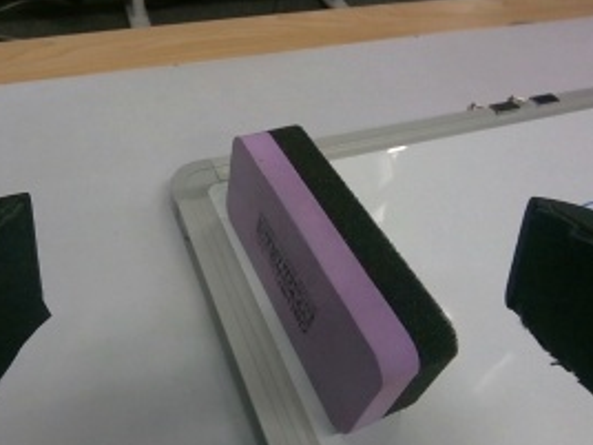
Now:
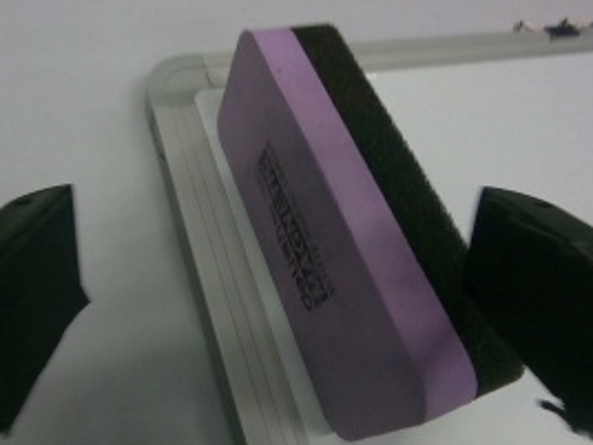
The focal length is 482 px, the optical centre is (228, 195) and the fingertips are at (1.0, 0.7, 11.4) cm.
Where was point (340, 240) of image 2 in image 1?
[314, 271]
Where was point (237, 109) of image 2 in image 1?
[238, 194]
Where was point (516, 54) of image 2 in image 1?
[468, 128]
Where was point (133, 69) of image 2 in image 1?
[159, 176]
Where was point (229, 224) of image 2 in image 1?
[241, 282]
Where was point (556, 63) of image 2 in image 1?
[503, 131]
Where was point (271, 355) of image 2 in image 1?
[280, 371]
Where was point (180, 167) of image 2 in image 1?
[201, 243]
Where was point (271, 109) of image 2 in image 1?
[259, 189]
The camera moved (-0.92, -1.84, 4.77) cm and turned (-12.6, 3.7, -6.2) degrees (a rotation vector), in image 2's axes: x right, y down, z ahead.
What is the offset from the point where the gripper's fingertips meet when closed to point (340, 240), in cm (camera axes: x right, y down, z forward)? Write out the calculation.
Match in image 1: (314, 271)
Lens distortion: small
Corrected for the turn = (314, 271) rotated by (12.6, -3.7, 6.2) degrees = (278, 171)
Disparity in y = 171 - 240 = -69 px
Pixels from centre = 171 - 195 = -24 px
Depth = (focal length * move down - pixels from centre * move ahead) / disparity = (482 * (-1.84) - (-24) * 4.77) / (-69) = (-886.88 - (-114.48)) / (-69) = -772.4 / (-69) = 11.2 cm
Right of the camera = (x - centre x) * depth / focal length = (340 - 228) * 11.2 / 482 = 2.6 cm
Down from the camera = (y - centre y) * depth / focal length = (240 - 195) * 11.2 / 482 = 1.0 cm
From the fingertips = (right, down, depth) - fingertips = (2.6, 1.0, 11.2) - (1.0, 0.7, 11.4) = (1.6, 0.3, -0.2) cm
If I closed now, would that point be between the fingertips? yes
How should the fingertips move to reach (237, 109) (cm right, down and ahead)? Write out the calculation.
Match in image 1: (238, 194)
Lens distortion: small
Corrected for the turn = (238, 194) rotated by (12.6, -3.7, 6.2) degrees = (213, 86)
Disparity in x = 213 - 237 = -24 px
Pixels from centre = 213 - 228 = -15 px
Depth = (focal length * move right - pixels from centre * move ahead) / disparity = (482 * (-0.92) - (-15) * 4.77) / (-24) = (-443.44 - (-71.55)) / (-24) = -371.89 / (-24) = 15.5 cm
Right of the camera = (x - centre x) * depth / focal length = (237 - 228) * 15.5 / 482 = 0.3 cm
Down from the camera = (y - centre y) * depth / focal length = (109 - 195) * 15.5 / 482 = -2.8 cm
From the fingertips = (right, down, depth) - fingertips = (0.3, -2.8, 15.5) - (1.0, 0.7, 11.4) = (-0.7, -3.5, 4.1) cm
If I closed now, would that point be between the fingertips? no
